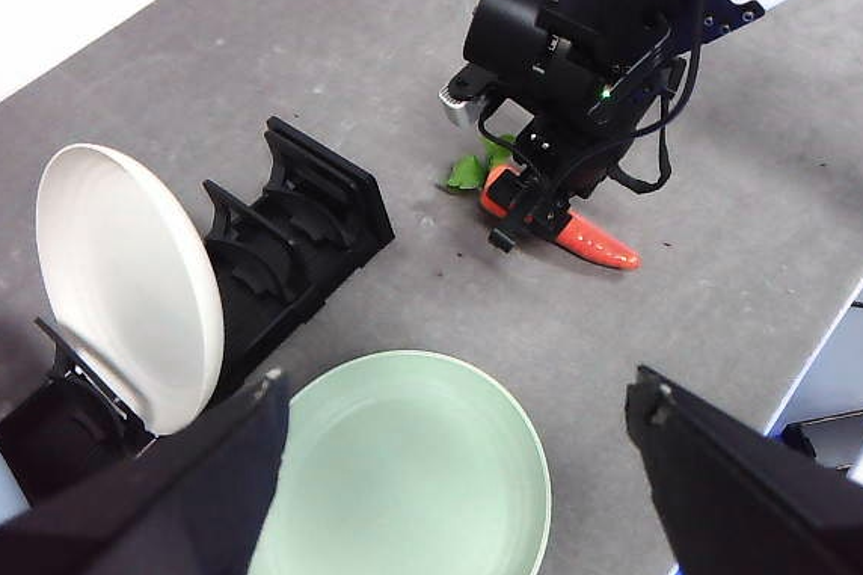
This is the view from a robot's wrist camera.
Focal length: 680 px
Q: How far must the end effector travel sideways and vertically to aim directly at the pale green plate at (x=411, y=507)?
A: left: 3.2 centimetres / down: 23.6 centimetres
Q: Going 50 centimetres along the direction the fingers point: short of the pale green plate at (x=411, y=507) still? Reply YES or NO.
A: NO
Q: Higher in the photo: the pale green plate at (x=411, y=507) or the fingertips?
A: the fingertips
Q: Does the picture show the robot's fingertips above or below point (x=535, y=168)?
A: below
